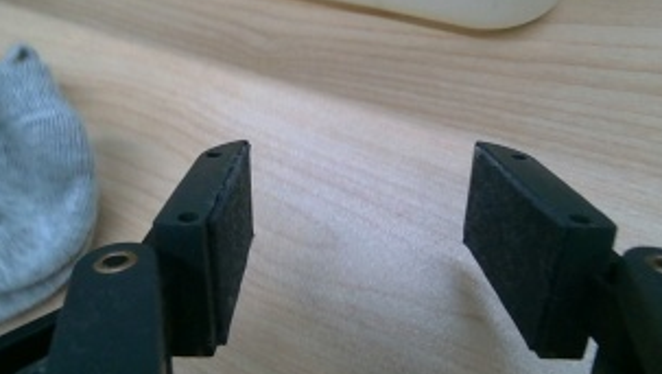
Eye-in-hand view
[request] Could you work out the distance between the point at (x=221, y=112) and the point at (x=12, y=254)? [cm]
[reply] They're about 7.2 centimeters apart.
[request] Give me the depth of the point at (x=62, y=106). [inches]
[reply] I'd say 5.4 inches.
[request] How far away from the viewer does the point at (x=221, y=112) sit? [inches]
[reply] 6.1 inches from the camera.
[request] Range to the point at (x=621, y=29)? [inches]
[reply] 5.9 inches, roughly.
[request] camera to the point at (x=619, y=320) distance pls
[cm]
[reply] 6.6 centimeters, roughly.
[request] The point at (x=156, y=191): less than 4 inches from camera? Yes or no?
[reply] no
